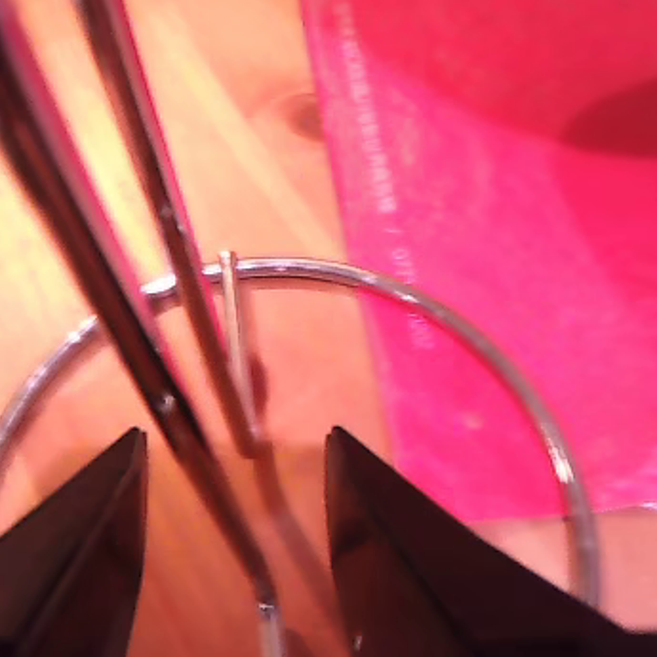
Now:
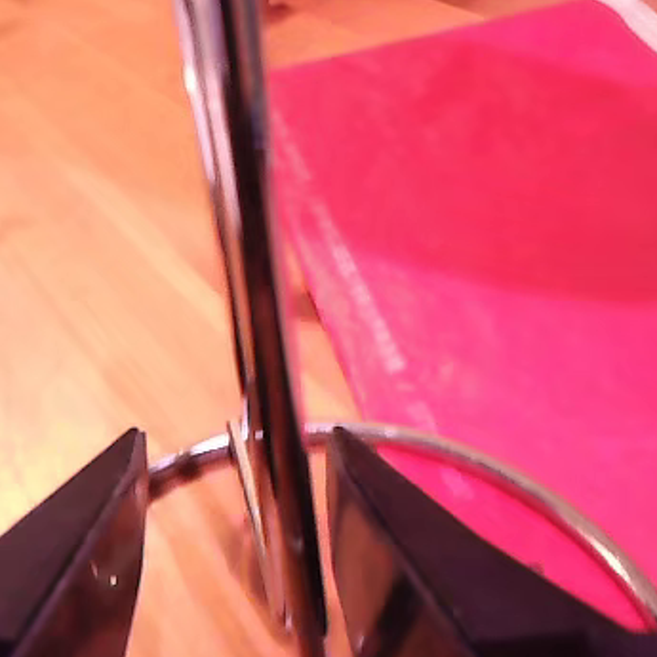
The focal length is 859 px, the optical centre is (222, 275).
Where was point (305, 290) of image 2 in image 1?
[314, 104]
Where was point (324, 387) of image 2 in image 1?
[317, 216]
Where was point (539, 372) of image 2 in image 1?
[524, 227]
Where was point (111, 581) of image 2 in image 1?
on the gripper
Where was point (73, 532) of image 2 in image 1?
on the gripper
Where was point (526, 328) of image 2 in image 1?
[524, 177]
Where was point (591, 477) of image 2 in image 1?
[541, 340]
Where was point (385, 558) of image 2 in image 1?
on the gripper
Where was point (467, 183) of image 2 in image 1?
out of view
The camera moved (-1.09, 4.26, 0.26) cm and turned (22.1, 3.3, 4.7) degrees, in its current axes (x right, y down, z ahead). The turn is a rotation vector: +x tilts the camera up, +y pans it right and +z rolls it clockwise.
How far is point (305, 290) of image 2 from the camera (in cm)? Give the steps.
In image 1: (314, 104)
Lens distortion: small
With the camera's turn undone = (314, 104) rotated by (-22.1, -3.3, -4.7) degrees = (263, 434)
Parallax in y = 434 − 290 = 144 px
Pixels from centre = 434 − 275 = 159 px
Depth = (focal length × move down − pixels from centre × move ahead) / parallax = (859 × 4.26 − 159 × 0.26) / 144 = (3659.34 − 41.34) / 144 = 3618 / 144 = 25.1 cm
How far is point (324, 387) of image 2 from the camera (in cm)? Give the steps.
In image 1: (317, 216)
Lens distortion: small
With the camera's turn undone = (317, 216) rotated by (-22.1, -3.3, -4.7) degrees = (279, 550)
Parallax in y = 550 − 387 = 163 px
Pixels from centre = 550 − 275 = 275 px
Depth = (focal length × move down − pixels from centre × move ahead) / parallax = (859 × 4.26 − 275 × 0.26) / 163 = (3659.34 − 71.5) / 163 = 3587.84 / 163 = 22.0 cm
